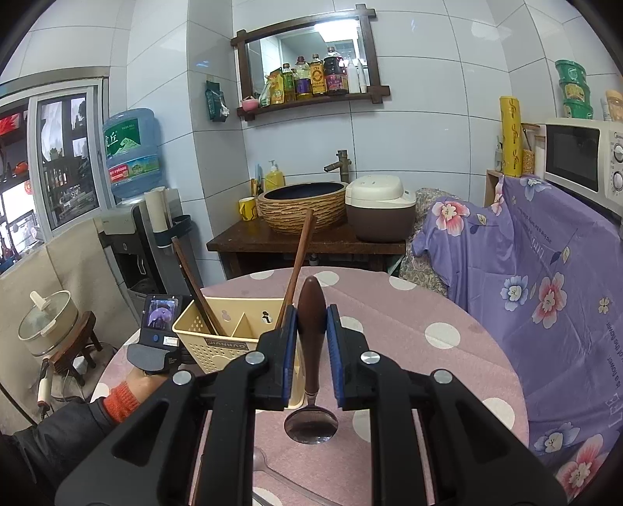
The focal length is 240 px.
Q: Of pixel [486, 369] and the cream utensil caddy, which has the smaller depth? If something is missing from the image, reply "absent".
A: the cream utensil caddy
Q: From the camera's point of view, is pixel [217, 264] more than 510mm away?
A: yes
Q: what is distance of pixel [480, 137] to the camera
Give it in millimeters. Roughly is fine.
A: 866mm
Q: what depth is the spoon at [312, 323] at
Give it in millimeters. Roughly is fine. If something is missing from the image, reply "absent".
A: 111mm
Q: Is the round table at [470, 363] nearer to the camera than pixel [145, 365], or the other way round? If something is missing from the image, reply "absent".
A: pixel [145, 365]
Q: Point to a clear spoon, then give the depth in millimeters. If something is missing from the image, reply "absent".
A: absent
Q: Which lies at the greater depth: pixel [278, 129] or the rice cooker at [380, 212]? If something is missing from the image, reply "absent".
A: pixel [278, 129]
